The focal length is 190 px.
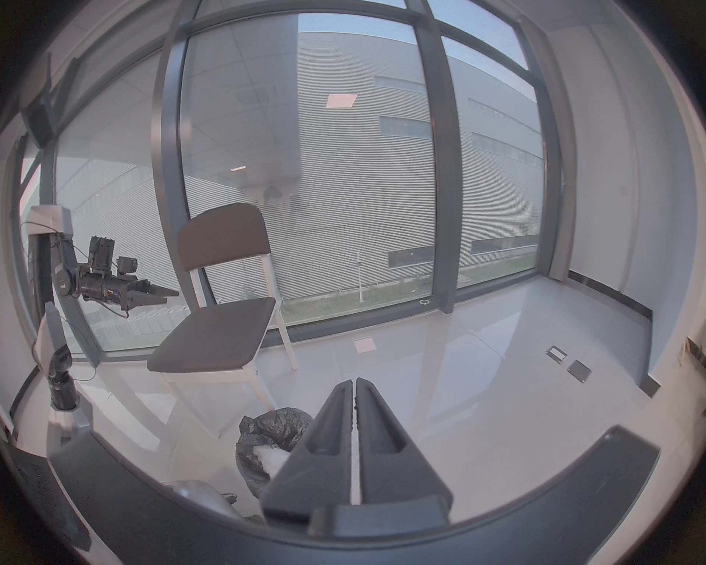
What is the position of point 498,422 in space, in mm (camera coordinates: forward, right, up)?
(490, 544, -513)

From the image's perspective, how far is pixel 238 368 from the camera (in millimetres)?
398

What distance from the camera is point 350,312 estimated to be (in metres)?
1.160

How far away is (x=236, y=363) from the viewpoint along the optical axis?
1.301 ft

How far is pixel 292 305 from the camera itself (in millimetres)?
1075

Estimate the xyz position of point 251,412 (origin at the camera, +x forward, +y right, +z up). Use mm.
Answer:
(653, -425, -551)

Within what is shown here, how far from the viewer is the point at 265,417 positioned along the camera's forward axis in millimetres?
433

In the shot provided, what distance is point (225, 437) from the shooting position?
21.07 inches

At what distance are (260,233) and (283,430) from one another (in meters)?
0.599

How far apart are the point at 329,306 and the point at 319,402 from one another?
550 mm

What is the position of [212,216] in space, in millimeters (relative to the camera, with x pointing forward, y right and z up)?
(542, -476, 226)

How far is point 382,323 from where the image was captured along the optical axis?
1139 millimetres

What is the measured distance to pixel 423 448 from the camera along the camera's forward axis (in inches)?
19.31

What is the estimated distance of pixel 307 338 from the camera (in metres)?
1.070

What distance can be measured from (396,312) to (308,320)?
21.19 inches
